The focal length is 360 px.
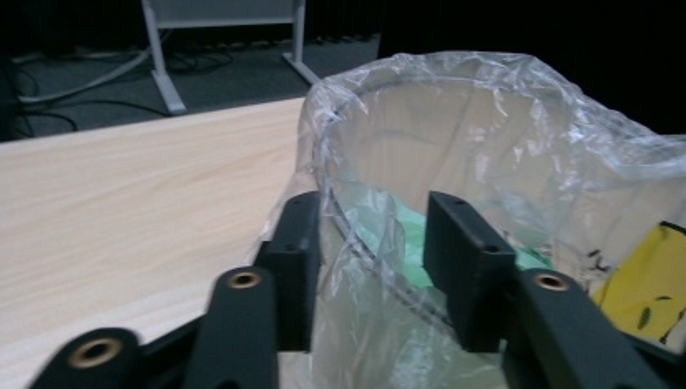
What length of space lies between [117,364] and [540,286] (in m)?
0.070

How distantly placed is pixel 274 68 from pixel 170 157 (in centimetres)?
193.9

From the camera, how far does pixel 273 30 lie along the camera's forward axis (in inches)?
95.08

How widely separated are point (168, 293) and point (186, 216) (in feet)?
0.242

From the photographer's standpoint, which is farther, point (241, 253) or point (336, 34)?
point (336, 34)

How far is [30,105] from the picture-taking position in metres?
1.527

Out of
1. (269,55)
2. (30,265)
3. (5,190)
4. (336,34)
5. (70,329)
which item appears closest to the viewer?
(70,329)

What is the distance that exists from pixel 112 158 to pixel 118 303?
0.167m

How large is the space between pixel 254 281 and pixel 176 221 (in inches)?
10.23

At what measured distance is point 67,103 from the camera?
157.6cm

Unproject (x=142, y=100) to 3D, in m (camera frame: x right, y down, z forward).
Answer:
(-0.945, -0.441, 1.685)

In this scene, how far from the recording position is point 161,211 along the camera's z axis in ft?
0.990

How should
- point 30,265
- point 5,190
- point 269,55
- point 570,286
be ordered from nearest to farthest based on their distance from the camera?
point 570,286
point 30,265
point 5,190
point 269,55

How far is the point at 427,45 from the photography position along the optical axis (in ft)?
5.245

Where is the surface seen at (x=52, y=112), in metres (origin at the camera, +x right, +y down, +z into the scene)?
(-1.237, -0.350, 1.519)

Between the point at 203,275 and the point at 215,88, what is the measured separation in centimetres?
181.7

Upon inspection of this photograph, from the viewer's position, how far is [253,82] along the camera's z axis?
198.9cm

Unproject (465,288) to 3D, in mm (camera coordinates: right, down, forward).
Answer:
(27, 20, 78)

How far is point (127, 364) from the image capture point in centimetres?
5.1

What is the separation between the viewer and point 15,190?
0.298 m

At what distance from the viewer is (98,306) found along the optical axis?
0.234 m

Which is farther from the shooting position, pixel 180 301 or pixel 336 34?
pixel 336 34

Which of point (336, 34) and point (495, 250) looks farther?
point (336, 34)
